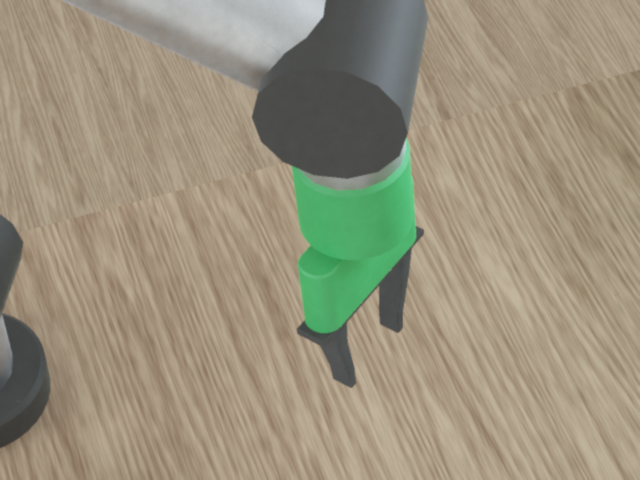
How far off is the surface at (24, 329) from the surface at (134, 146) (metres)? 1.2
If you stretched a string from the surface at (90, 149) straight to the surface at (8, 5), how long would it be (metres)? 0.3
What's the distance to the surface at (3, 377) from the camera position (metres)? 1.3
